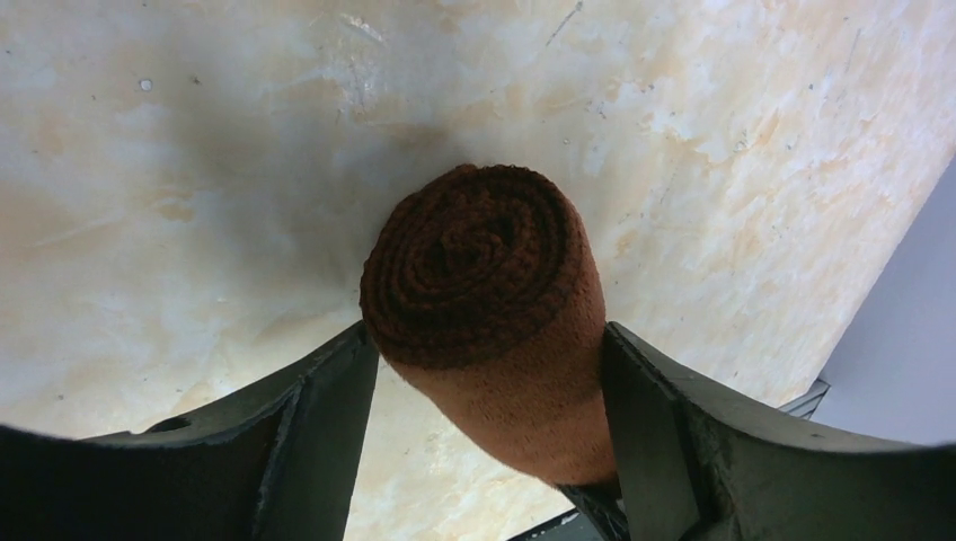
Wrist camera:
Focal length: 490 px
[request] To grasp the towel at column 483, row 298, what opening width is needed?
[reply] About 0.06 m
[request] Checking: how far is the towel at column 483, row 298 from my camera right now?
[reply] About 0.12 m
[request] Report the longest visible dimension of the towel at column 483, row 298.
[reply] About 0.09 m
